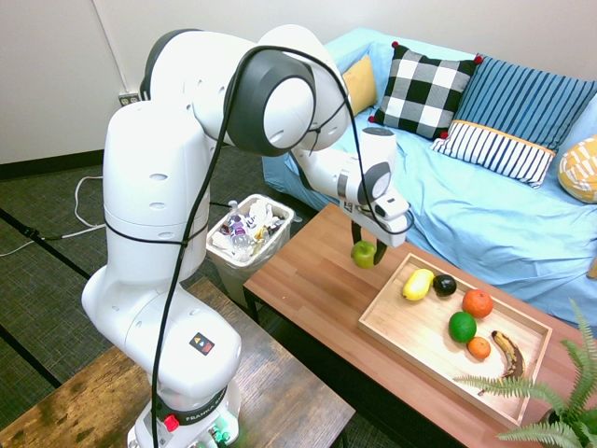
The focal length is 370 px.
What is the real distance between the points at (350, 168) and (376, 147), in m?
0.074
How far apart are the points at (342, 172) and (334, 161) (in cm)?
3.3
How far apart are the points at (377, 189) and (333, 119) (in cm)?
25.3
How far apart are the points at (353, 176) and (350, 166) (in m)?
0.023
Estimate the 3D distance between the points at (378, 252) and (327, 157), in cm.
29.3
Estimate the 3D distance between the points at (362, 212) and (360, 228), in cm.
6.9
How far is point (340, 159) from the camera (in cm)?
73.5
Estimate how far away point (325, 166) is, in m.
0.741
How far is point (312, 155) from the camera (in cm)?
72.6
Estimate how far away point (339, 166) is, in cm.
72.7
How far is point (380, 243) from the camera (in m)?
0.884
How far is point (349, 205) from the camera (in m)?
0.930
